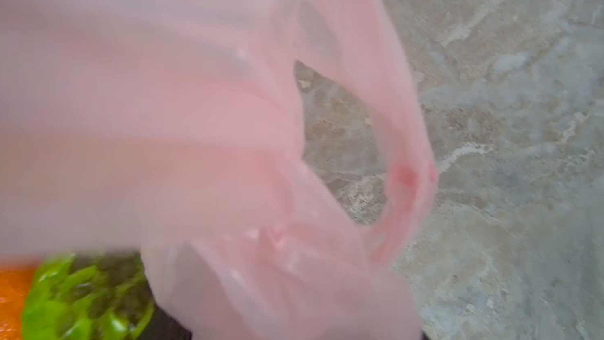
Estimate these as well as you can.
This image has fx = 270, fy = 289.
left-right and up-down from the gripper's centerline to the dark green fruit: Left 6.9 centimeters / down 1.1 centimeters
the dark green fruit observed depth: 10.1 centimeters
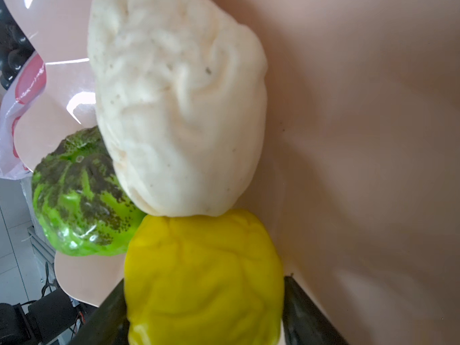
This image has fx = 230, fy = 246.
left-right and up-down from the gripper's centerline to the bumpy green fruit located at (89, 218): Left 4.7 centimeters / up 2.5 centimeters
the yellow lemon-like fruit located at (203, 273) observed depth: 6.8 centimeters
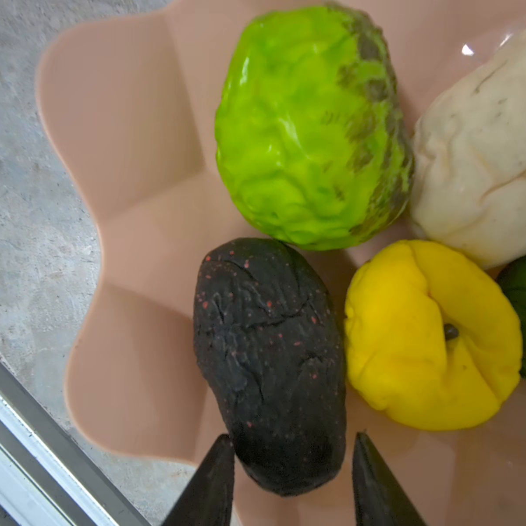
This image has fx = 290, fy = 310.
left-right and up-down from the gripper's centerline to the peach bowl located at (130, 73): Left 5.3 centimeters / up 10.2 centimeters
the peach bowl observed depth: 9.9 centimeters
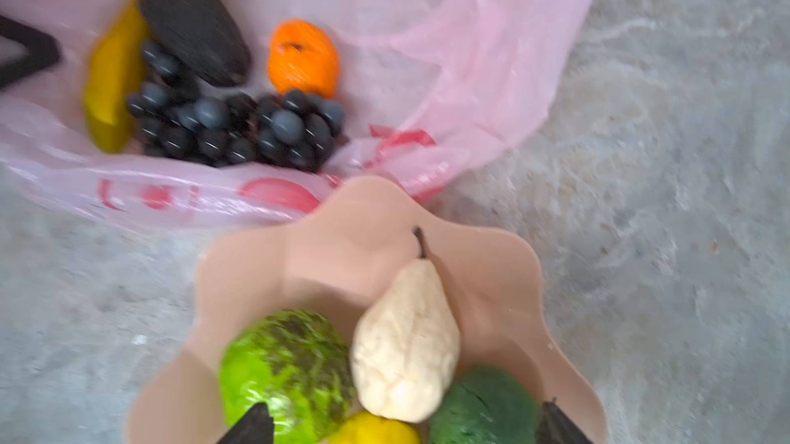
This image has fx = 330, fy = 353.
left-right and up-down from the gripper's centerline to the dark green fruit located at (191, 23): Left 14.6 centimeters / up 10.4 centimeters
the bumpy green fruit located at (284, 366) observed depth: 17.5 centimeters
